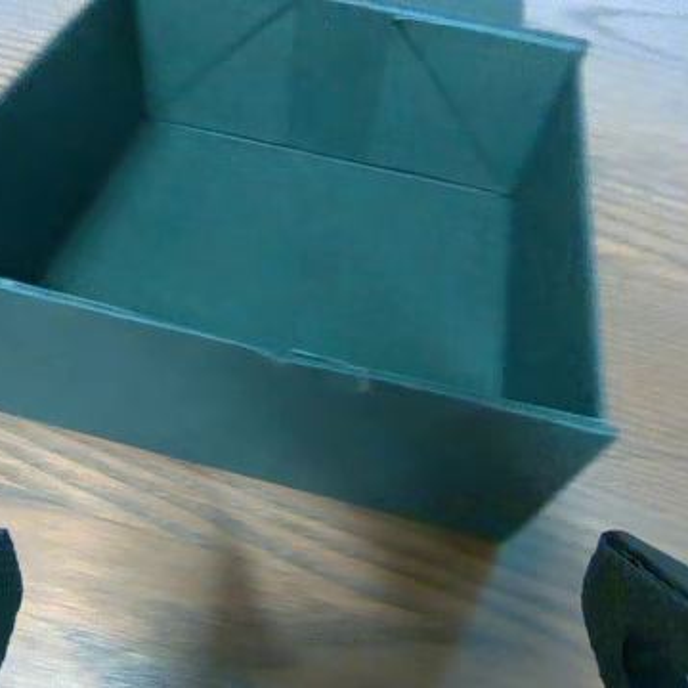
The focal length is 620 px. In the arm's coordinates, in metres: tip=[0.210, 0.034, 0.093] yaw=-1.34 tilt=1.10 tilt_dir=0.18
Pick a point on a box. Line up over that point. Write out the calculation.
Box: at (230, 260)
Spot straight below the gripper: (252, 676)
Gap right in the image ≈ -0.018 m
Gap up in the image ≈ 0.160 m
Image right, in the arm's axes = (cos(yaw), sin(yaw)) = (cos(-1.34), sin(-1.34)) = (0.229, -0.973)
Image up, in the arm's axes = (-sin(yaw), cos(yaw)) = (0.973, 0.229)
Move = gap right · image right + gap up · image up = -0.018 · (0.229, -0.973) + 0.160 · (0.973, 0.229) = (0.152, 0.054) m
New position = tip + move = (0.210, 0.034) + (0.152, 0.054) = (0.362, 0.088) m
Distance to move = √(0.152² + 0.054²) = 0.161 m
Already lined up (within 0.02 m)? 0.161 ≥ 0.02, so no
